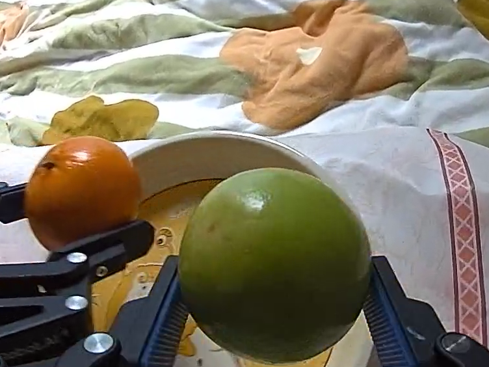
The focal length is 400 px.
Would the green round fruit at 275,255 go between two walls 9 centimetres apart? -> yep
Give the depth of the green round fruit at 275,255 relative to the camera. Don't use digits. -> nine centimetres
